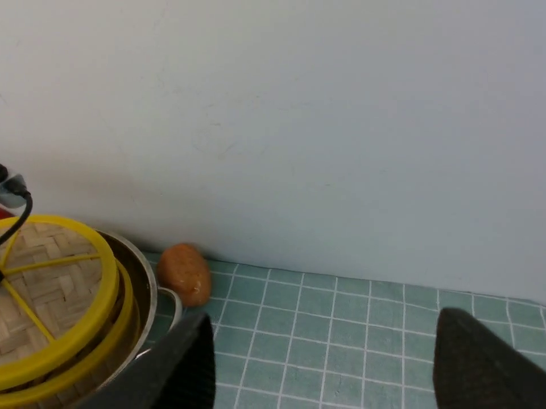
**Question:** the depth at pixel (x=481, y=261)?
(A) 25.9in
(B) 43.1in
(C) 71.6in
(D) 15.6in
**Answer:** A

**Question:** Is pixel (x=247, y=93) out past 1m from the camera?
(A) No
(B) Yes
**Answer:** A

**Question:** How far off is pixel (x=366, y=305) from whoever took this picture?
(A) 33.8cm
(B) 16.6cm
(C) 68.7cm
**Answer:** C

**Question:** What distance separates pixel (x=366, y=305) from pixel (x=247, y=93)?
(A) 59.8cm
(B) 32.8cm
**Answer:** B

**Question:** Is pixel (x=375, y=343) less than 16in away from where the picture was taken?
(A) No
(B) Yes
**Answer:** A

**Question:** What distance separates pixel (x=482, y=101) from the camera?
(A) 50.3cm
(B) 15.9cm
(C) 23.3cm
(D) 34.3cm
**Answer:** A

